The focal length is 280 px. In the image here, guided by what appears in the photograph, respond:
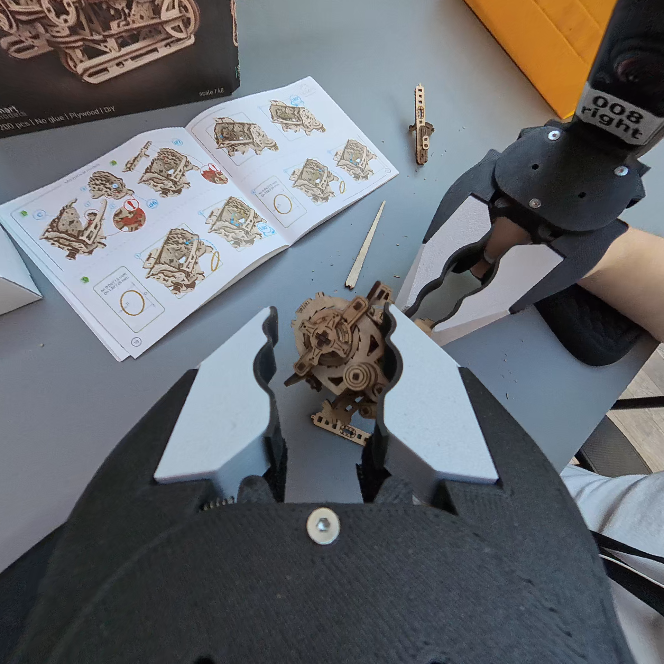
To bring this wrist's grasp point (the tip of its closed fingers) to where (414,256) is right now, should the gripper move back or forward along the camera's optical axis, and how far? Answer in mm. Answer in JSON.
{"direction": "forward", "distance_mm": 121}

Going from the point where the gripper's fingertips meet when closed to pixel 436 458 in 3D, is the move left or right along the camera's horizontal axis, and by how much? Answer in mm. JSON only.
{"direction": "right", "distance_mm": 25}

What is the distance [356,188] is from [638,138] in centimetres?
19.1

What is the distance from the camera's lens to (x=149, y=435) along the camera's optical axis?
0.071m

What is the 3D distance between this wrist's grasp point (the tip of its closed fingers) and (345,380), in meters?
0.045

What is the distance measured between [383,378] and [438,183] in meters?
0.267

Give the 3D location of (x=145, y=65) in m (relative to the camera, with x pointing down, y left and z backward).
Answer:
(-0.203, 0.142, -0.212)

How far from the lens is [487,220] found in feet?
0.567

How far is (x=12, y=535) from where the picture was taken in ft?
0.516

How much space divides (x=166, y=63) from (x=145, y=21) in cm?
2.7

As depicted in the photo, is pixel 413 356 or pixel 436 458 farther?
pixel 413 356

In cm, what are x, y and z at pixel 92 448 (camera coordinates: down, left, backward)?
(7.4, 15.1, -17.6)

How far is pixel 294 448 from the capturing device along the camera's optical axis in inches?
8.04

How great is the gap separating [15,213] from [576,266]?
14.37 inches

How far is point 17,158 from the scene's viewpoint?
0.207 meters

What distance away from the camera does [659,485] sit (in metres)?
0.244

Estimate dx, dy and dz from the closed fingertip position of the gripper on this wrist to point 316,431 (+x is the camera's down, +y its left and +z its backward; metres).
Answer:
(0.089, 0.011, -0.058)

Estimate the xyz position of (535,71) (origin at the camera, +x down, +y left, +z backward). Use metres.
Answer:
(-0.357, -0.280, -0.382)

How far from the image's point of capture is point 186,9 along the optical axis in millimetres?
197

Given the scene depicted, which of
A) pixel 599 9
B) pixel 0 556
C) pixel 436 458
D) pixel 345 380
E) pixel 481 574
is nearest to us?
pixel 481 574

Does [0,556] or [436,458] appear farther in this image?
[0,556]

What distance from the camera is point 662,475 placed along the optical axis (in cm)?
25.4

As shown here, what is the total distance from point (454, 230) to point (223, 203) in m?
0.177

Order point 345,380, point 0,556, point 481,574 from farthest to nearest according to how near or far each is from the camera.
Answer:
1. point 0,556
2. point 345,380
3. point 481,574

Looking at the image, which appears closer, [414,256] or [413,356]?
[413,356]

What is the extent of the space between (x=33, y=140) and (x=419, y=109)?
347 millimetres

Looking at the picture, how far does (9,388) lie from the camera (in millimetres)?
173
